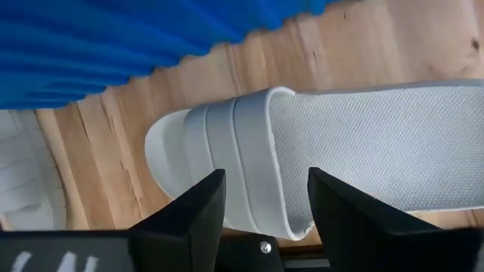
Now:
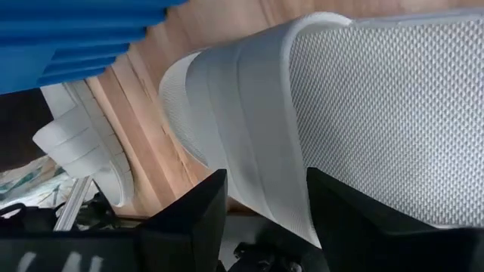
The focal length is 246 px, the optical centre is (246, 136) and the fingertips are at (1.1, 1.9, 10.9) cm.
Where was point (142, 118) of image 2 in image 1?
[99, 153]
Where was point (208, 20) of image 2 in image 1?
[191, 84]
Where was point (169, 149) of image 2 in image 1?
[124, 183]
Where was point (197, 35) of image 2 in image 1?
[179, 94]
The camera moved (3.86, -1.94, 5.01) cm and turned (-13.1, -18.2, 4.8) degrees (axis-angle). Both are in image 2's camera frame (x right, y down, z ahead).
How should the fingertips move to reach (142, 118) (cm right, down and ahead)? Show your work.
Match in image 1: (99, 153)
Lens distortion: small
Without the rotation = (99, 153) rotated by (13.1, 18.2, -4.8) degrees = (190, 105)
Parallax in x = 190 - 142 = 48 px
Pixels from centre = 190 - 246 = -56 px
Depth = (focal length · move right - pixels from centre · move ahead) / parallax = (246 · 3.86 - (-56) · 5.01) / 48 = (949.56 - (-280.56)) / 48 = 1230.12 / 48 = 25.6 cm
Right of the camera = (x - centre x) · depth / focal length = (142 - 246) · 25.6 / 246 = -10.8 cm
Down from the camera = (y - centre y) · depth / focal length = (118 - 136) · 25.6 / 246 = -1.9 cm
Offset = (right, down, depth) - fingertips = (-10.8, -1.9, 25.6) - (1.1, 1.9, 10.9) = (-11.9, -3.8, 14.7) cm
Would closing now pinch that exact spot? no
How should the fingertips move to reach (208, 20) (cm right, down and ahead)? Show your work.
Match in image 1: (191, 84)
Lens distortion: small
Without the rotation = (191, 84) rotated by (13.1, 18.2, -4.8) degrees = (262, 25)
Parallax in x = 262 - 208 = 54 px
Pixels from centre = 262 - 246 = 16 px
Depth = (focal length · move right - pixels from centre · move ahead) / parallax = (246 · 3.86 - 16 · 5.01) / 54 = (949.56 - 80.16) / 54 = 869.4 / 54 = 16.1 cm
Right of the camera = (x - centre x) · depth / focal length = (208 - 246) · 16.1 / 246 = -2.5 cm
Down from the camera = (y - centre y) · depth / focal length = (20 - 136) · 16.1 / 246 = -7.6 cm
Offset = (right, down, depth) - fingertips = (-2.5, -7.6, 16.1) - (1.1, 1.9, 10.9) = (-3.6, -9.5, 5.2) cm
Would closing now pinch that exact spot? no
